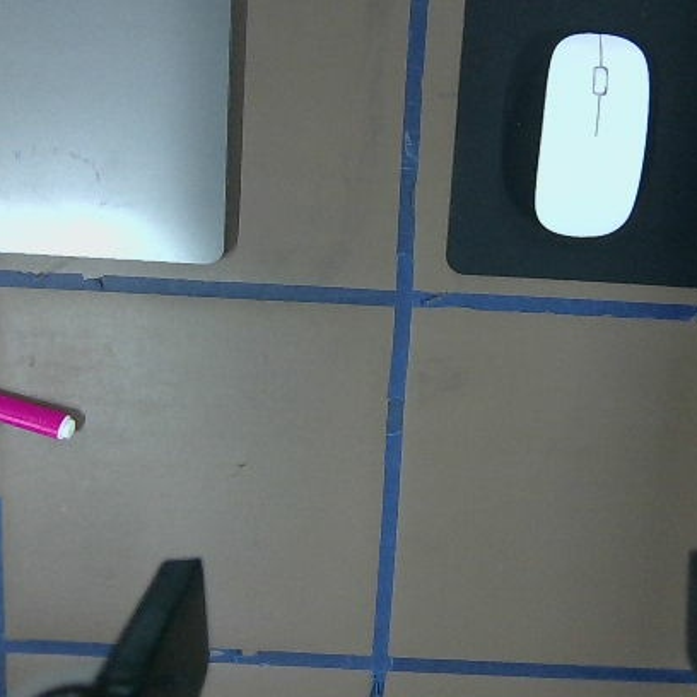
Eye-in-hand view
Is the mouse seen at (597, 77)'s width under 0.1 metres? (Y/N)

Y

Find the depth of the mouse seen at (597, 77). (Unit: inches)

17.2 inches

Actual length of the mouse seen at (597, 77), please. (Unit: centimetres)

11.3 centimetres

